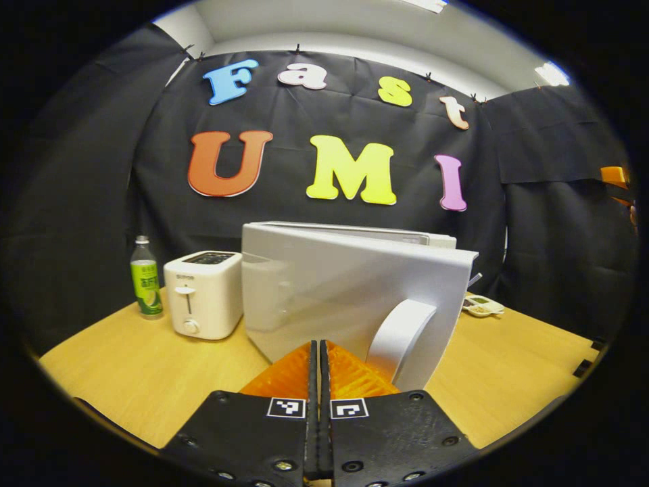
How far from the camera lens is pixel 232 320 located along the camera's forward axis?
365mm

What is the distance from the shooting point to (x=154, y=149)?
0.549m

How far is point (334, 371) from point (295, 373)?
0.072 feet

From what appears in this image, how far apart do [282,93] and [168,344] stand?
40.02 inches

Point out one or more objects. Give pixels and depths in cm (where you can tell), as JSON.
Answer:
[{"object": "microwave door", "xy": [354, 291], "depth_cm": 15.9}, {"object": "wooden table", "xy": [145, 372]}, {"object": "curved white handle", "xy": [401, 338], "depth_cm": 10.8}, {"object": "white toaster", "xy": [202, 294], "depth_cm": 31.1}, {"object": "green-labelled bottle", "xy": [145, 285], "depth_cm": 32.6}]

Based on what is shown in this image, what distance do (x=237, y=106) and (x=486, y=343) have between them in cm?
117.7

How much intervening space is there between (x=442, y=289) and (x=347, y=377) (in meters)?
0.081

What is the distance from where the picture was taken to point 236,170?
0.670m

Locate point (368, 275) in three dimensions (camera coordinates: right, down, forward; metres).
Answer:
(0.031, 0.026, 0.152)

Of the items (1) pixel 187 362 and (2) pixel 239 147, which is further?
(2) pixel 239 147

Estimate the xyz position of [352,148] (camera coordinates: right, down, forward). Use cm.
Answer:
(10.7, -41.4, 75.2)

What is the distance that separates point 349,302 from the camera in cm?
16.3

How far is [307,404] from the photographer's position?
0.065m

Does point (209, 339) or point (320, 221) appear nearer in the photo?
point (209, 339)

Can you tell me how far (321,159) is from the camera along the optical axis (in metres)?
0.732

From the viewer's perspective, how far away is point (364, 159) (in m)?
0.753

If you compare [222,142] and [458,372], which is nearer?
[458,372]

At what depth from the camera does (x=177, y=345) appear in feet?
0.920
